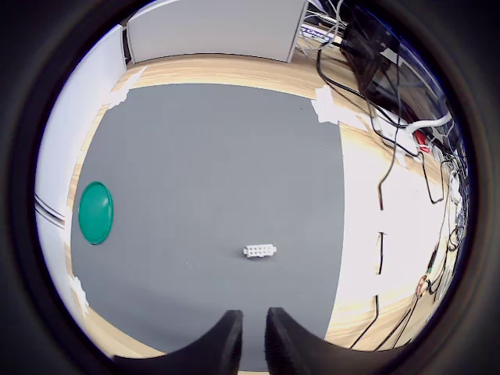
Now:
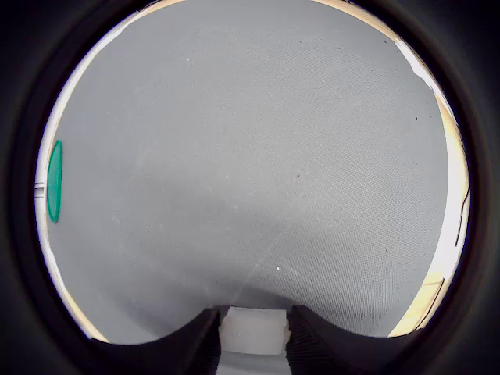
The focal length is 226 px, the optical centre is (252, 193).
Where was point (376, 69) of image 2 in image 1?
[288, 138]
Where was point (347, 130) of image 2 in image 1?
[272, 173]
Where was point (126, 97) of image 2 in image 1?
[174, 164]
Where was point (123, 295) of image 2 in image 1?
[180, 265]
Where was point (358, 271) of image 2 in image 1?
[290, 222]
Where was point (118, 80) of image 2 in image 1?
[161, 152]
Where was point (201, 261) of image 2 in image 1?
[227, 228]
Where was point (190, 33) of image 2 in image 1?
[200, 130]
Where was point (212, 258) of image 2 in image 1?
[231, 225]
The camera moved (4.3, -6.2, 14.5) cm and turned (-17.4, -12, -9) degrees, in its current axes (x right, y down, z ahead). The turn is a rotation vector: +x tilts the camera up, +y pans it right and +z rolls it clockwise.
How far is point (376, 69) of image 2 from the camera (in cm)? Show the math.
Same point in image 1: (288, 138)
Lens distortion: too large to triangulate
Depth by eye: about 7.4 cm
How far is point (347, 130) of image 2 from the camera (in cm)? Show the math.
Same point in image 1: (272, 173)
Lens distortion: too large to triangulate
Depth by eye: about 7.8 cm
